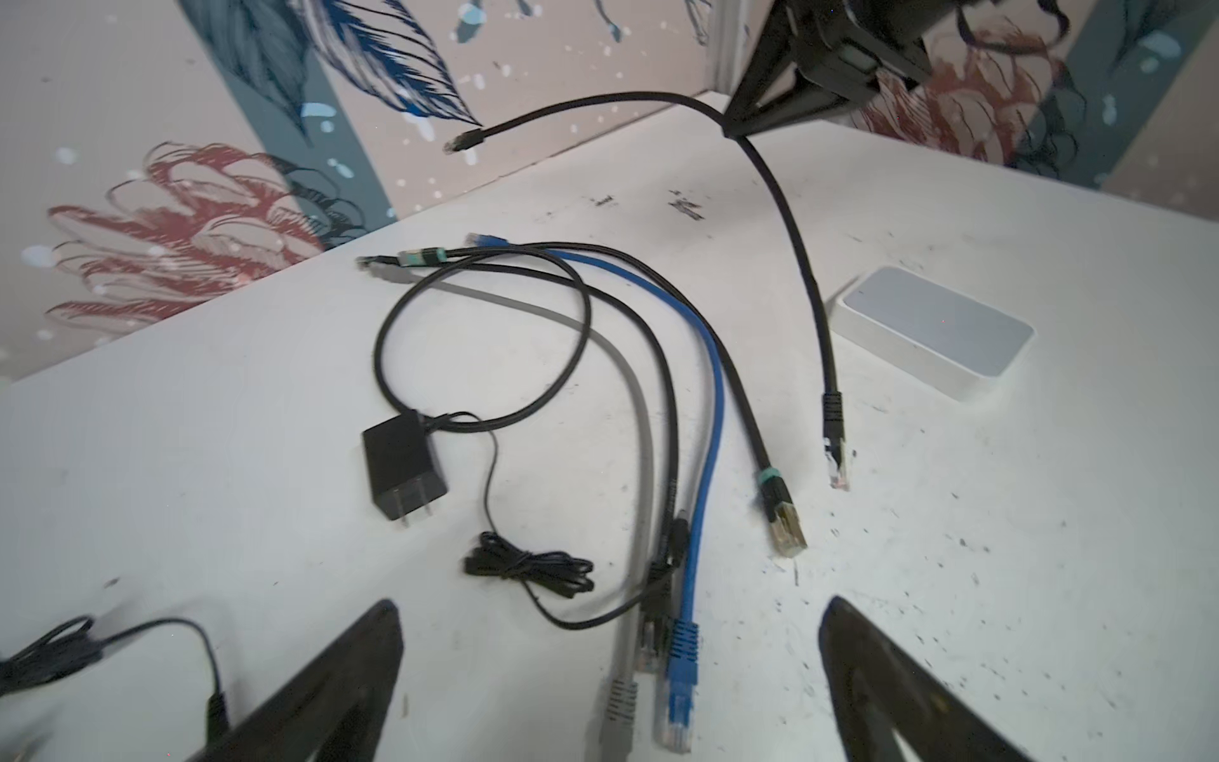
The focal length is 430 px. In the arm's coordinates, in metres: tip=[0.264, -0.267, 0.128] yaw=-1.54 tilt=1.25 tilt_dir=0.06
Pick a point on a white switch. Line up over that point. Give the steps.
White switch: pixel (937, 331)
Going straight down, the gripper lands at: (630, 713)
Gap right in the image ≈ 0.212 m
Gap up in the image ≈ 0.181 m
Image right, in the arm's axes = (cos(yaw), sin(yaw)) = (cos(-1.54), sin(-1.54)) = (0.031, -1.000)
Image up, in the arm's axes = (-sin(yaw), cos(yaw)) = (1.000, 0.031)
Move = gap right · image right + gap up · image up = 0.212 · (0.031, -1.000) + 0.181 · (1.000, 0.031) = (0.188, -0.206) m
Target = tip + move = (0.264, -0.267) + (0.188, -0.206) = (0.452, -0.473) m
Distance to move = √(0.188² + (-0.206)²) = 0.279 m
Lined up already (within 0.02 m)? 0.279 ≥ 0.02, so no
